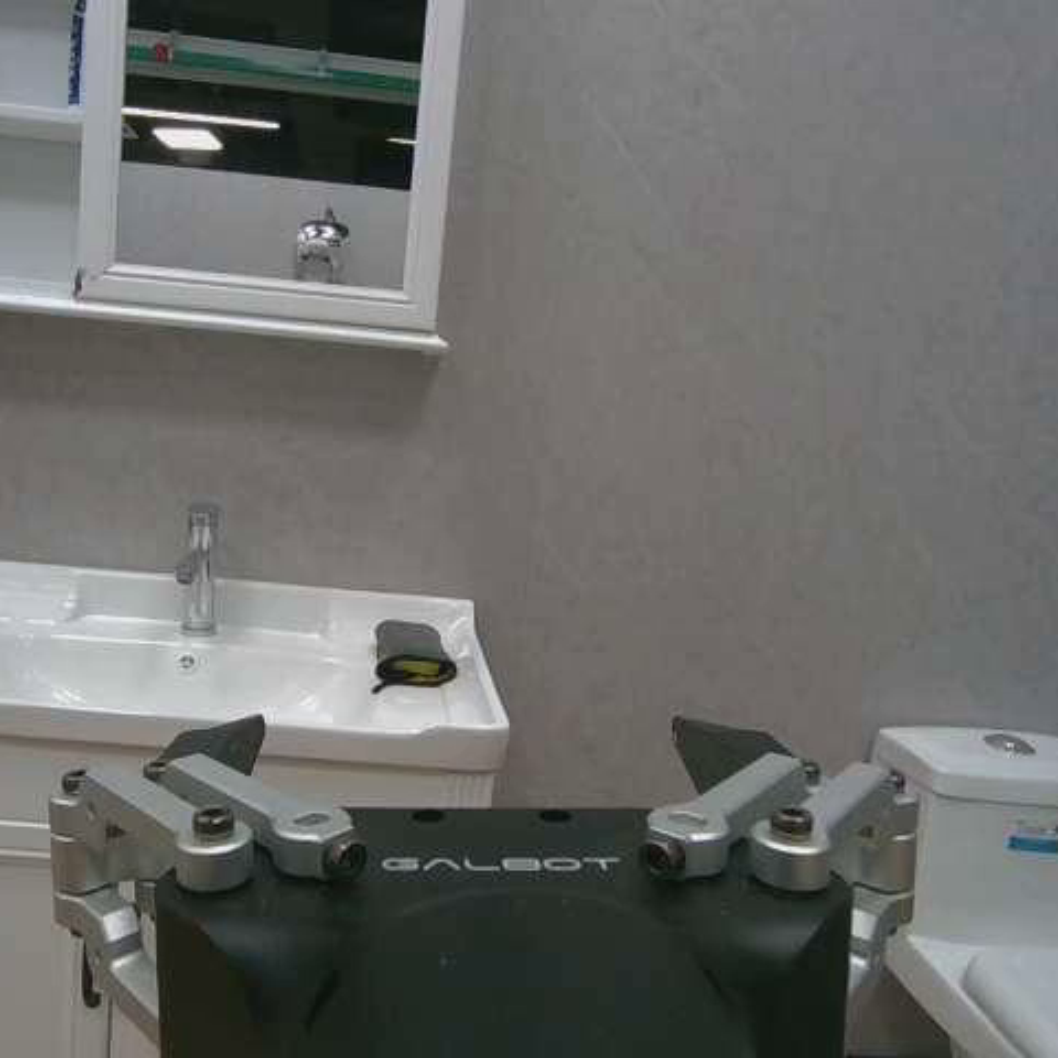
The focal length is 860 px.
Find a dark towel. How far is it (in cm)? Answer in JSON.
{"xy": [415, 653], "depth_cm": 109.6}
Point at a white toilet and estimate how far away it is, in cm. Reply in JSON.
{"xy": [1001, 816], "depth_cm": 120.0}
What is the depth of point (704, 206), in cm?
119.1
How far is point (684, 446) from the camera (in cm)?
127.2
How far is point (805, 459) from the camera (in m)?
1.288
